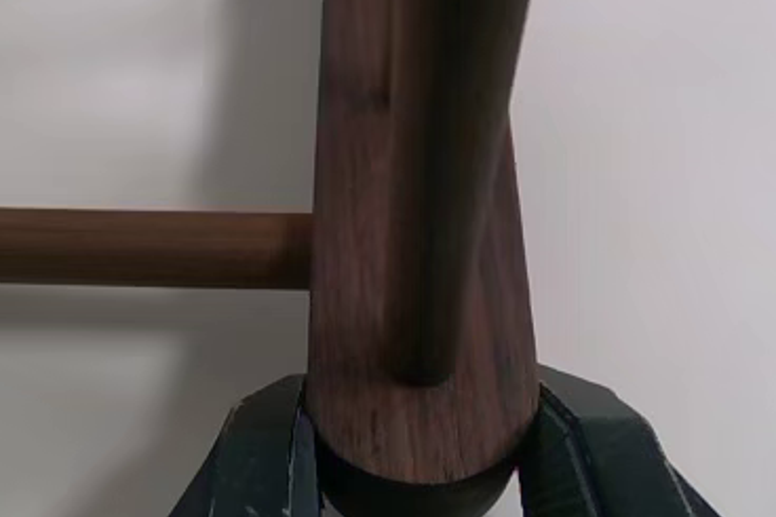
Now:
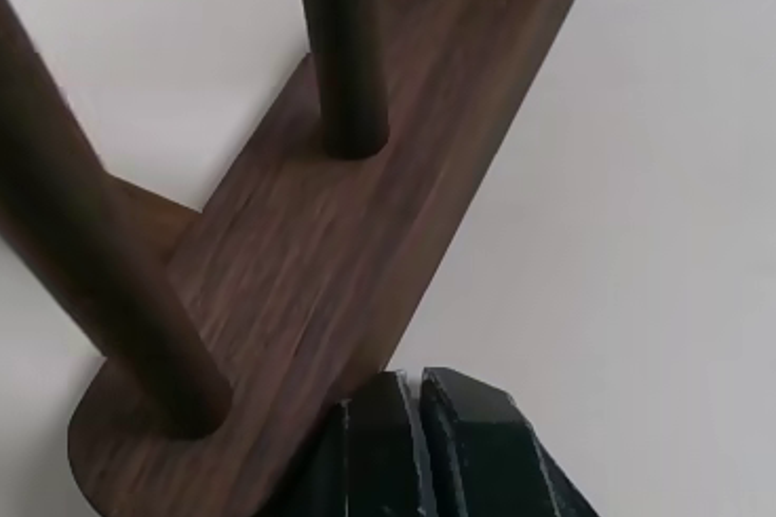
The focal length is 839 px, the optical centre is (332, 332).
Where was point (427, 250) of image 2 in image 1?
moved
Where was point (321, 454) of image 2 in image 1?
on the gripper
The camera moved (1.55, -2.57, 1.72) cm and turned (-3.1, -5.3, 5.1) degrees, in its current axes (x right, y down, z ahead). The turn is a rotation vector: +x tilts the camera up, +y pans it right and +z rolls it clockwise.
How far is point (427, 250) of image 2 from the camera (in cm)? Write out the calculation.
Match in image 1: it moved, so can't triangulate
Depth ≈ 10.4 cm
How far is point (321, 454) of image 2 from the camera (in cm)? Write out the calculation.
Match in image 1: it moves with the camera, so can't triangulate
Depth ≈ 7.7 cm
